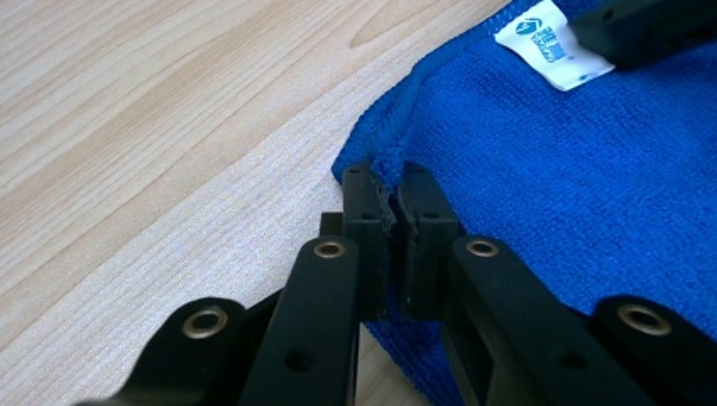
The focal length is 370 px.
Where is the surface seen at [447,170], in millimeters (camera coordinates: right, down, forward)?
(25, -9, 102)

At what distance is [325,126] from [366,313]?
0.227ft

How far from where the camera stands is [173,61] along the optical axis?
14.2 centimetres

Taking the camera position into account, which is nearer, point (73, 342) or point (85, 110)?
point (73, 342)

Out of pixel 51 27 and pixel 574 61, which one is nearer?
pixel 574 61

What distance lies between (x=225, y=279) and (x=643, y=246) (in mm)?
114

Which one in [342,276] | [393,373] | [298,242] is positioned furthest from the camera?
[298,242]

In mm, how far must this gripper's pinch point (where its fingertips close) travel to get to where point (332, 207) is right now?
19

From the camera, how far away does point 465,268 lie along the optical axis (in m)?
0.066

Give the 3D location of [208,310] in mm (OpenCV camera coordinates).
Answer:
(-25, 18, 62)

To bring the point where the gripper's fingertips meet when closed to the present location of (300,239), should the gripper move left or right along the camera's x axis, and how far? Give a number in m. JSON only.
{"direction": "left", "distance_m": 0.028}

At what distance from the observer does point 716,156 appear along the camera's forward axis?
98 mm

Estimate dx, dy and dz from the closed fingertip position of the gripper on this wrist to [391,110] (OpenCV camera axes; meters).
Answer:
(0.000, -0.029, -0.006)

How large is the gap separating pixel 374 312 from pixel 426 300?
1.2 centimetres

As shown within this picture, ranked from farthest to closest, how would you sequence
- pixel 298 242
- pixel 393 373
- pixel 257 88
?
pixel 257 88 → pixel 298 242 → pixel 393 373

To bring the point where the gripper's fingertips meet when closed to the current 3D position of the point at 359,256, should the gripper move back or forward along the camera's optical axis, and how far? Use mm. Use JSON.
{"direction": "back", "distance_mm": 39}

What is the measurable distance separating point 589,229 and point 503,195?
2.3 centimetres

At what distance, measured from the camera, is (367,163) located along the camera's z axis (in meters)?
0.102

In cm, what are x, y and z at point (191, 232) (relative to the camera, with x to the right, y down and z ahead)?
(-5.3, 0.9, 11.6)

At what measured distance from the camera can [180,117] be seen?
5.21 inches

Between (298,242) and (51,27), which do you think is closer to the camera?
(298,242)

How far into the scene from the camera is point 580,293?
3.54 inches

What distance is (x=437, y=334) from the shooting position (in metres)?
0.086

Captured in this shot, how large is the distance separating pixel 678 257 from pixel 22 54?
237 mm

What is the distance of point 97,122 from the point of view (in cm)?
13.5

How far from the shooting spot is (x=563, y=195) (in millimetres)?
97

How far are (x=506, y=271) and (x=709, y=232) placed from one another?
6.7 cm
